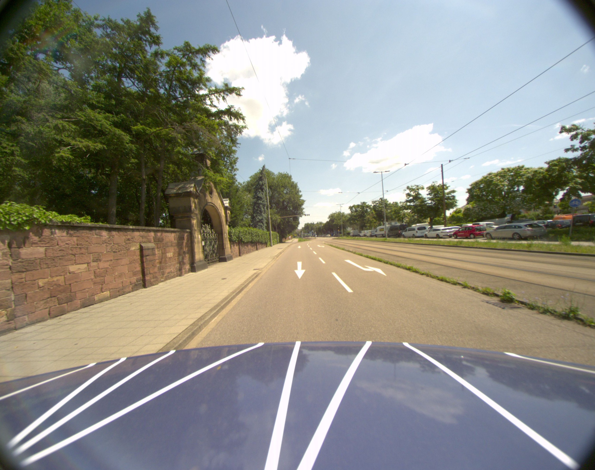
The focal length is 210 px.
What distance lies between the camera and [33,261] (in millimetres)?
3924

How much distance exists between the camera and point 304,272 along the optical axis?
9159 millimetres

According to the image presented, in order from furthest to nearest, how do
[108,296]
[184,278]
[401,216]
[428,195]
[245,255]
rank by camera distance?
[401,216] → [428,195] → [245,255] → [184,278] → [108,296]

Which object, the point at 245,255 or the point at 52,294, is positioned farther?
the point at 245,255

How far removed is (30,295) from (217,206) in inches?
368

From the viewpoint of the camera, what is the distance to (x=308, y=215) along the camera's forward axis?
43.5m

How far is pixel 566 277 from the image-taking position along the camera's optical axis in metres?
5.96

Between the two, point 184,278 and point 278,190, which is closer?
point 184,278

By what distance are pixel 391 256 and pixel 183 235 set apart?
37.5ft

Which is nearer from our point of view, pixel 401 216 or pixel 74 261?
pixel 74 261

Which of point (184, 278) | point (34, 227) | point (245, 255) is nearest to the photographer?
point (34, 227)

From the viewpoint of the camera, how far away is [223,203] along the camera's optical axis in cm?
1368

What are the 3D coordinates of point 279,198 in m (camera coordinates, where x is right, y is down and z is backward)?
(-4.17, -8.58, -46.37)

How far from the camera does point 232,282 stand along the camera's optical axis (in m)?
7.51

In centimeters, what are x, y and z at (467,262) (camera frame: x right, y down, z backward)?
(752, 111, -931)

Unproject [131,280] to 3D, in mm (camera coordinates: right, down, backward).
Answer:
(-4905, 1256, -6131)

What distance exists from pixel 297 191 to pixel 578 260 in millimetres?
44983

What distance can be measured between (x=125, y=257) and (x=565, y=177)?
3237cm

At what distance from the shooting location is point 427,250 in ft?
49.8

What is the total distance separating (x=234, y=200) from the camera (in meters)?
15.3

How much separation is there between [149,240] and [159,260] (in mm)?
803

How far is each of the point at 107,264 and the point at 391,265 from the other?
33.9 ft

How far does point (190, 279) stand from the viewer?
27.7 ft
